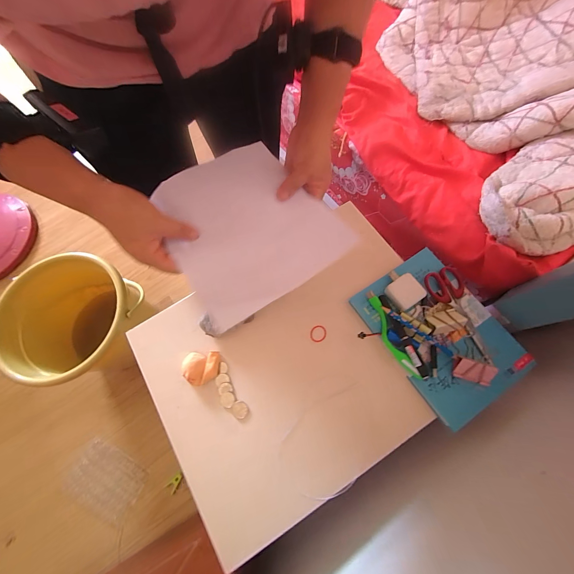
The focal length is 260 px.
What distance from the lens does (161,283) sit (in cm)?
99.1

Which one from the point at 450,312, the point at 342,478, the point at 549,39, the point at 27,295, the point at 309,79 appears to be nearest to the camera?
the point at 309,79

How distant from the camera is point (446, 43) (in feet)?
2.049

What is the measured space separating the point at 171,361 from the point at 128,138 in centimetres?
39.3

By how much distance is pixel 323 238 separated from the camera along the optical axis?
0.355 metres

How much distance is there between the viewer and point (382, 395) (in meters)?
0.415

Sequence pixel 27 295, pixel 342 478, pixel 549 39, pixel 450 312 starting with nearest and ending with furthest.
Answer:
pixel 342 478 < pixel 450 312 < pixel 549 39 < pixel 27 295

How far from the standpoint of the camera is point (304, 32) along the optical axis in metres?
0.296

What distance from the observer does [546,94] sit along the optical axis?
49.7 cm

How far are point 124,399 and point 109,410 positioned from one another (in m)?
0.054

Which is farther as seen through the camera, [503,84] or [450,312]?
[503,84]

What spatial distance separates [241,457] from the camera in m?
0.393

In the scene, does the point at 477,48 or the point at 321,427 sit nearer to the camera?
the point at 321,427

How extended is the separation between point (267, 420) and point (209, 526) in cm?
15.6

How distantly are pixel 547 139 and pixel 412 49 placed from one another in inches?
15.29

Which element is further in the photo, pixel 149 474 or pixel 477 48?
pixel 149 474

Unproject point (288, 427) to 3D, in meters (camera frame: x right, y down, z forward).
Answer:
(0.003, 0.215, 0.405)

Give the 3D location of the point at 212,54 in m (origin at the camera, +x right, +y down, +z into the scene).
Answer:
(-0.102, -0.318, 0.361)

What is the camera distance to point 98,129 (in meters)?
0.430

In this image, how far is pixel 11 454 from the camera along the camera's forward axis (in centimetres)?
82.9

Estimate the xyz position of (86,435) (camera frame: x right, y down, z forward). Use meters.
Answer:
(-0.647, 0.478, 0.855)

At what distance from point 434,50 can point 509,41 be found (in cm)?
15.2

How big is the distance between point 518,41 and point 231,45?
0.658 m
